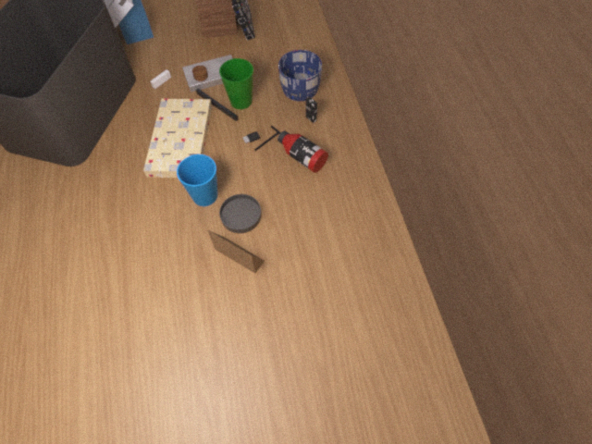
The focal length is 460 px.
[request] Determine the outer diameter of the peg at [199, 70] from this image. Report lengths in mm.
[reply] 38
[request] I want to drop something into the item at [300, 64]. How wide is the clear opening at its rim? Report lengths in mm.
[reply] 102
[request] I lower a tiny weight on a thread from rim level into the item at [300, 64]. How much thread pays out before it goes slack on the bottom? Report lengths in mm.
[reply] 69
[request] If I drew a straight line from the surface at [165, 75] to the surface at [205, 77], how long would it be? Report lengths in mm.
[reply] 111
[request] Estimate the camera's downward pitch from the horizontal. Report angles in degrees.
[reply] 61
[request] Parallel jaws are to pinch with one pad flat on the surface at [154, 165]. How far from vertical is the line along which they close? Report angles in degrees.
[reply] 0
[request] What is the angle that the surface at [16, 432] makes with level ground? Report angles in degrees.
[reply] 0
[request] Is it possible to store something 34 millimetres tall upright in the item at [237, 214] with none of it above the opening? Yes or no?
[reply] No.
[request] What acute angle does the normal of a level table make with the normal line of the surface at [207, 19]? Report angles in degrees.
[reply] 90
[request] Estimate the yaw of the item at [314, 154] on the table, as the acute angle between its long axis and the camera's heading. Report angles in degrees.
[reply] 48
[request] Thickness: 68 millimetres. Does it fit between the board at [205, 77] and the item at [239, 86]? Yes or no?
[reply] No.
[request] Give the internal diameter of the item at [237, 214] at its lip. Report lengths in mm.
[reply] 86
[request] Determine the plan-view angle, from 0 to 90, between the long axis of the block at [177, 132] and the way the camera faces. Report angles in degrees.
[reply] 4
